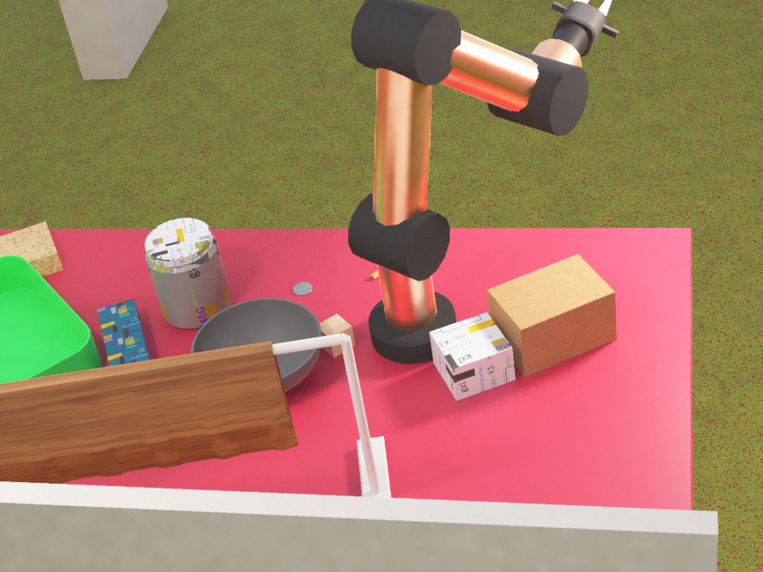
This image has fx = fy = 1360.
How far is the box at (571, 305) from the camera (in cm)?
153.3
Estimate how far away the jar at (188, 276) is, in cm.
167.2
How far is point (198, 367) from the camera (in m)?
1.29
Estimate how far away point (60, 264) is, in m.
1.82
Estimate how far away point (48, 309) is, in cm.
175.7
